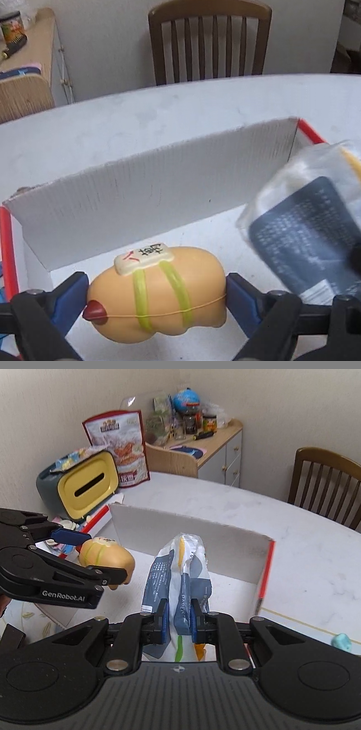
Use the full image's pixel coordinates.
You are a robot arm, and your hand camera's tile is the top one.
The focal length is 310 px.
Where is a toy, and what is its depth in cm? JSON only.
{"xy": [157, 296], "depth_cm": 13.7}
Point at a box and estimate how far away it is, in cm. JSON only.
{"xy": [165, 189], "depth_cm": 27.6}
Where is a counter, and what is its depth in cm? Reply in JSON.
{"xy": [207, 110], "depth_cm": 45.9}
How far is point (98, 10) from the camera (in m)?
0.889
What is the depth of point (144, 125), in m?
0.443
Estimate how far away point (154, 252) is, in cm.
15.2
